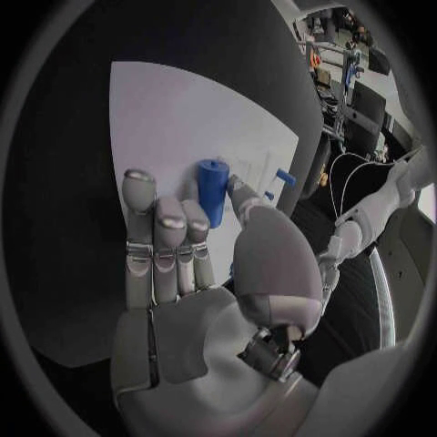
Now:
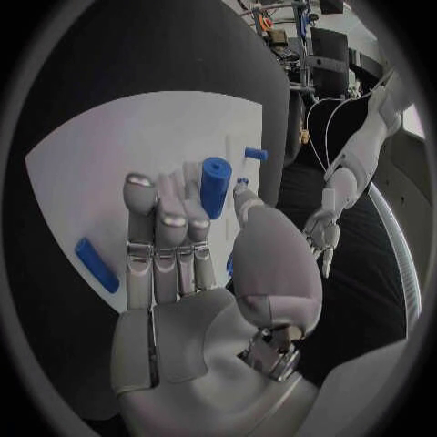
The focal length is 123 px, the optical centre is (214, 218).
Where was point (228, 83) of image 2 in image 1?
[279, 108]
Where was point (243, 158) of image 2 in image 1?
[274, 177]
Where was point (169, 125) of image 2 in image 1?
[234, 121]
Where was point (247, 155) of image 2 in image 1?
[277, 174]
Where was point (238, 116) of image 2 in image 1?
[279, 139]
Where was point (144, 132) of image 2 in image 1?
[216, 115]
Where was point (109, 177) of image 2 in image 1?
[179, 134]
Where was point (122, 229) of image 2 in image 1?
[171, 186]
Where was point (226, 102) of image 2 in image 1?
[274, 123]
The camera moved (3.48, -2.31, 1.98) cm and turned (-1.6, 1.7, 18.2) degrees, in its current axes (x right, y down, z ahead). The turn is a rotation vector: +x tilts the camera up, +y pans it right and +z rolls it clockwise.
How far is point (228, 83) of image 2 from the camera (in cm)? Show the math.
Match in image 1: (279, 108)
Lens distortion: too large to triangulate
Estimated depth: about 14.5 cm
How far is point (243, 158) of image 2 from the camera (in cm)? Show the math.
Match in image 1: (274, 177)
Lens distortion: too large to triangulate
Estimated depth: about 22.5 cm
